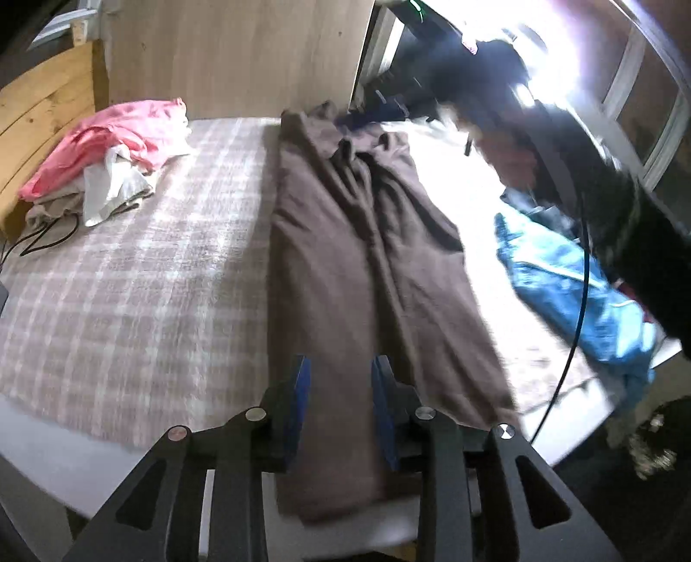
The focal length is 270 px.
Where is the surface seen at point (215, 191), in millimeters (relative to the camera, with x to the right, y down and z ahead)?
(-150, -117, 272)

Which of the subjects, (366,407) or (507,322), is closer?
(366,407)

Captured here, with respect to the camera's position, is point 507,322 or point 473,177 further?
point 473,177

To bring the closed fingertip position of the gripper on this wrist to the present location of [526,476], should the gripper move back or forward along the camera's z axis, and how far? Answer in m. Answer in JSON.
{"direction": "back", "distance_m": 0.083}

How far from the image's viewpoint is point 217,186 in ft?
0.911

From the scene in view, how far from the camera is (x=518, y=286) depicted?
261mm

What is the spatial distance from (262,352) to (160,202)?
0.220 meters

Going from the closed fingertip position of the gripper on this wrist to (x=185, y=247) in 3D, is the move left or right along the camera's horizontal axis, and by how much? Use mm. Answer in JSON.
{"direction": "left", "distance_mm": 157}

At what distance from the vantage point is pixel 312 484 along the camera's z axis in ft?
0.430

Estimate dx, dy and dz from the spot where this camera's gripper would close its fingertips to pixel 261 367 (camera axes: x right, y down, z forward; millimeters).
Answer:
(-60, 22, 55)

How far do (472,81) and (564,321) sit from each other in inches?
11.23

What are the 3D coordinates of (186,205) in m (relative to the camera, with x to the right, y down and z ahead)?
(-0.177, -0.096, 0.253)

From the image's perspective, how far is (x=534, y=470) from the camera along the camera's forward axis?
0.046 metres

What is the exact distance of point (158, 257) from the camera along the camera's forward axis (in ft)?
0.709

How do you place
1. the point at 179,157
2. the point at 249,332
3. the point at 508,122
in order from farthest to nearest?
the point at 179,157
the point at 249,332
the point at 508,122

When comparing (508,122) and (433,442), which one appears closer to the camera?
(433,442)

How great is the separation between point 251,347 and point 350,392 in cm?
8.2

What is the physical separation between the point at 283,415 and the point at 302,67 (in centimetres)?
56.7

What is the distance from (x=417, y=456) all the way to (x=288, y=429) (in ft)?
0.129

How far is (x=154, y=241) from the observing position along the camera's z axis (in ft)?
0.730

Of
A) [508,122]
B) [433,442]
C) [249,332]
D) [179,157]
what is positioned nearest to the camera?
[433,442]

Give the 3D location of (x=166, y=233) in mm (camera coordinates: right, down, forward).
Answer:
(-186, -61, 231)

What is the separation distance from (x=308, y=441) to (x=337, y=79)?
0.579 m

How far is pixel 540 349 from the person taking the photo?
0.227 meters

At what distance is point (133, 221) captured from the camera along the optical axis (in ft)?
0.734

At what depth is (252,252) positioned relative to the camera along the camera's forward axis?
0.239 meters

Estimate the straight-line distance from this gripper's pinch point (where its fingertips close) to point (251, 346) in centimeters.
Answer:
9.3
